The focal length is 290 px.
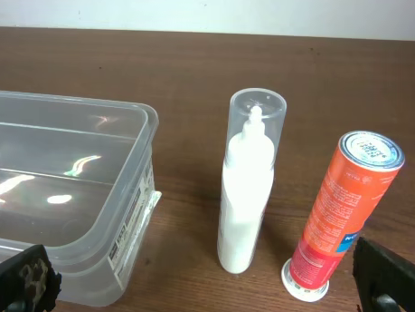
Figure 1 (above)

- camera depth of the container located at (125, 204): 18.3 centimeters.
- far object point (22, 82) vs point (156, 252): Point (22, 82).
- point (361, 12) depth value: 53.0 centimeters.
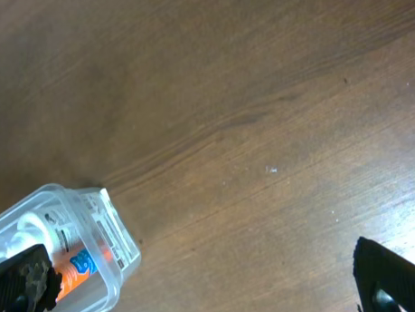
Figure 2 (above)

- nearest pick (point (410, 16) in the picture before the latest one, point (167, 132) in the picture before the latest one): Point (167, 132) in the picture before the latest one.
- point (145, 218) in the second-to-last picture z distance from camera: 25.4 centimeters.
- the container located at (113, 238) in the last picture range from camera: 32.3 centimeters.
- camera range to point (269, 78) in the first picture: 45.2 centimeters.
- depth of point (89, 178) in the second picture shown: 37.1 centimeters.
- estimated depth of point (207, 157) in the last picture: 34.9 centimeters.
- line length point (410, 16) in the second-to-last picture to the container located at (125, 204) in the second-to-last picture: 59.7 centimeters.
